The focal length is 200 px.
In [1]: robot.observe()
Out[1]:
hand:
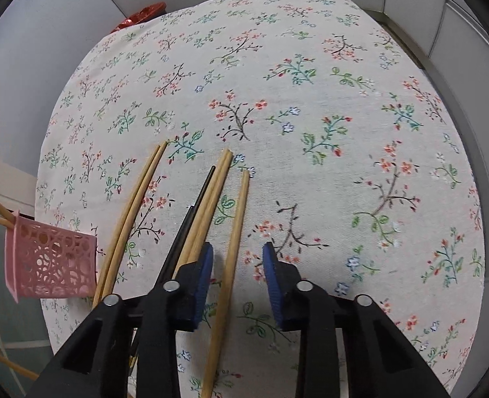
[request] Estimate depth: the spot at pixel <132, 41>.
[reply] ~266 millimeters
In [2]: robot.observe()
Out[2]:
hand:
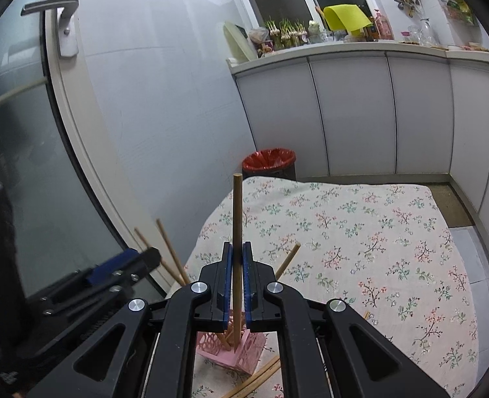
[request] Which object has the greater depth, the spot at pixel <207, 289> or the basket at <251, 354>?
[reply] the basket at <251, 354>
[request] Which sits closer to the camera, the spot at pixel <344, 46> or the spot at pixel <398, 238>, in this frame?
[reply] the spot at pixel <398, 238>
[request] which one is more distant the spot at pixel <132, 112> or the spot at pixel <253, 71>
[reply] the spot at pixel <253, 71>
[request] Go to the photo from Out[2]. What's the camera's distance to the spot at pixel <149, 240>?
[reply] ~365 millimeters
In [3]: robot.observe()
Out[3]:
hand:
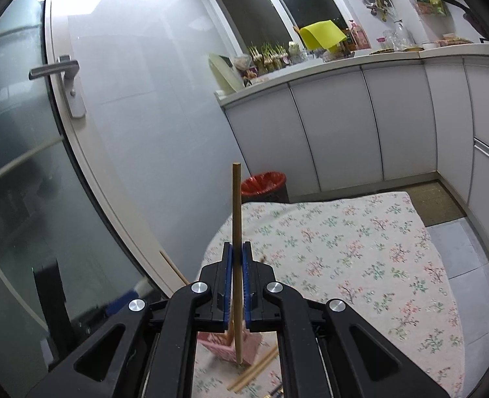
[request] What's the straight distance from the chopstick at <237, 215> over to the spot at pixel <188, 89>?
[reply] ~906 millimeters
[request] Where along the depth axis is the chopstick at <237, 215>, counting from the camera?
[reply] ~131 millimeters
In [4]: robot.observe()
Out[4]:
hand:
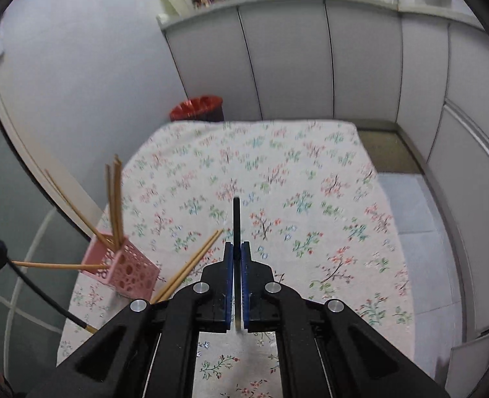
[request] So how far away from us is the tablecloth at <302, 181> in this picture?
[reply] ~367 millimeters
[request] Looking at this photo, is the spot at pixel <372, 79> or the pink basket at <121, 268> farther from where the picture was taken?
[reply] the spot at pixel <372, 79>
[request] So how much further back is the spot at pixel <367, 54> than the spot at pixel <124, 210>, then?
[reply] ~217 millimeters
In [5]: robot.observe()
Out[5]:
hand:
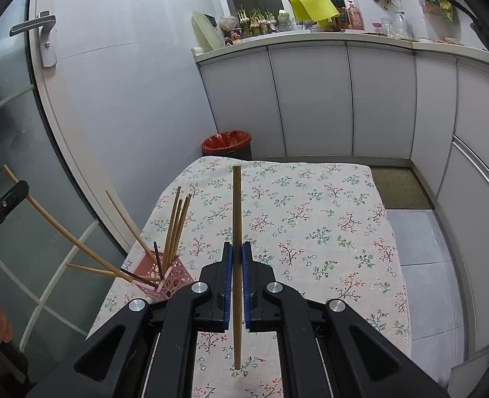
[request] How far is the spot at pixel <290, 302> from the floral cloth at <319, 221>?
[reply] ~386 millimeters
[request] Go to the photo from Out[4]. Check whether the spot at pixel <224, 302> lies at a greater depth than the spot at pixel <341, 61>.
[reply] nope
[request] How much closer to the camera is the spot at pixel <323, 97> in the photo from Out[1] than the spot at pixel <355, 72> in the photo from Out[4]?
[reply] 584 millimeters
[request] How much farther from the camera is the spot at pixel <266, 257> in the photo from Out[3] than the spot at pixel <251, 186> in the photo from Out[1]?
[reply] 372 millimeters
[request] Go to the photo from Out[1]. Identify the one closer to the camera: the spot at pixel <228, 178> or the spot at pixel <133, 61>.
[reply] the spot at pixel <228, 178>
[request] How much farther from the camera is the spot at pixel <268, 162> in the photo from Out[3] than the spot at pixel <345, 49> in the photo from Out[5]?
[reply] 489 millimeters
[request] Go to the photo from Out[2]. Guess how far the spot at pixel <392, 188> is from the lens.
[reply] ~446 millimeters
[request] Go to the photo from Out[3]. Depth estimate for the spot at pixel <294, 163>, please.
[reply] ~1106 millimeters
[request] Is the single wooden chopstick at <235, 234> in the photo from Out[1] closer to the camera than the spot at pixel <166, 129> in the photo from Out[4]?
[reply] yep
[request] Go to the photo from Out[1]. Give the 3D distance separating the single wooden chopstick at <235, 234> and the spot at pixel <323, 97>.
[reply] ~133 millimeters
